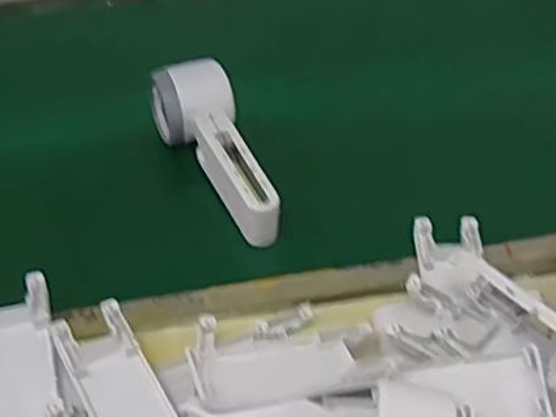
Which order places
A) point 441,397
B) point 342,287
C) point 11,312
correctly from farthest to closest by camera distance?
point 342,287
point 11,312
point 441,397

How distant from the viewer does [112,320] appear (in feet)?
1.309

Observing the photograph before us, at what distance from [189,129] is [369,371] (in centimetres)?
24.7

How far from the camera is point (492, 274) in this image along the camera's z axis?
395 mm

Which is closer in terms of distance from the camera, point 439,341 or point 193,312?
point 439,341

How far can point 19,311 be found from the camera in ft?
1.362

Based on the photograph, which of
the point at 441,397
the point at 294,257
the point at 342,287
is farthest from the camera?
the point at 294,257

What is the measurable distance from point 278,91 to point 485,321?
0.348 m

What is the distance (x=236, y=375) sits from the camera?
15.29 inches

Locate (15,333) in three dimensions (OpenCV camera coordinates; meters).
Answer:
(-0.148, 0.070, 0.404)

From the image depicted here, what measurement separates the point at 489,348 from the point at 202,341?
157 mm

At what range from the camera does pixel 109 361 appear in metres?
0.387

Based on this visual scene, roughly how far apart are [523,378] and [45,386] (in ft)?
0.817

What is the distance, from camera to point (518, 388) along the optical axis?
0.380 metres

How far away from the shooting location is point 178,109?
21.49 inches

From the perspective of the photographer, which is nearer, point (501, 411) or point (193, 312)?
point (501, 411)

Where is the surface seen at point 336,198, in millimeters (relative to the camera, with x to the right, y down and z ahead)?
(51, -9, 643)

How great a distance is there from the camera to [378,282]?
46.2cm

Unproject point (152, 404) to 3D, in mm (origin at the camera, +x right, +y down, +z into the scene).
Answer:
(-65, 101, 375)

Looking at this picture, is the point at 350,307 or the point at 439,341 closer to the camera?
the point at 439,341

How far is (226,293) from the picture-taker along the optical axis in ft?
1.522

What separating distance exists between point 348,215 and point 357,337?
0.245 metres

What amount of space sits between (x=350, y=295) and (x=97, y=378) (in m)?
0.163
